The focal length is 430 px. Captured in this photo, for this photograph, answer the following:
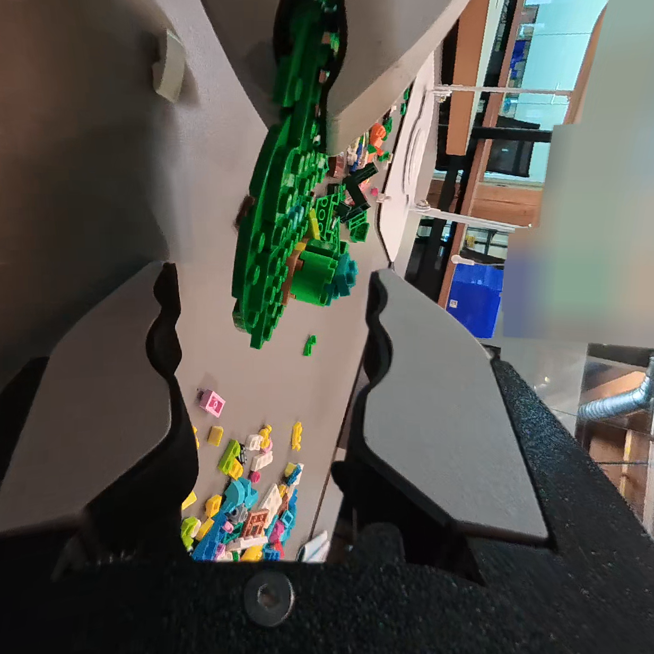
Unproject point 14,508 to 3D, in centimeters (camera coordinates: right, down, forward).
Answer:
(-4.5, 2.6, 5.8)

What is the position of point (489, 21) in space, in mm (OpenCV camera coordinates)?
(214, -413, 581)

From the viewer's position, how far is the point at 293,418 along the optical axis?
0.323m

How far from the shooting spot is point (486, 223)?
536 mm

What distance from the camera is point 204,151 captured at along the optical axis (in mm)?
142

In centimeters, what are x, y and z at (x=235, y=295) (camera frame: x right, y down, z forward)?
(-2.2, -0.8, 10.0)

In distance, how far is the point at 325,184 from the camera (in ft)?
0.884

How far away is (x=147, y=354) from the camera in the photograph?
0.085 m

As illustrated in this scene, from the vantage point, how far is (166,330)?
95mm

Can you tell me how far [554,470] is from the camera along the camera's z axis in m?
0.075

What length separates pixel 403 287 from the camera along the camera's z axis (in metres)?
0.117

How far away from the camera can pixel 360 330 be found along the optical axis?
49.1 centimetres

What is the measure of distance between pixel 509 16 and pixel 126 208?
290.1cm

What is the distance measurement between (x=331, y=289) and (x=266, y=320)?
25mm
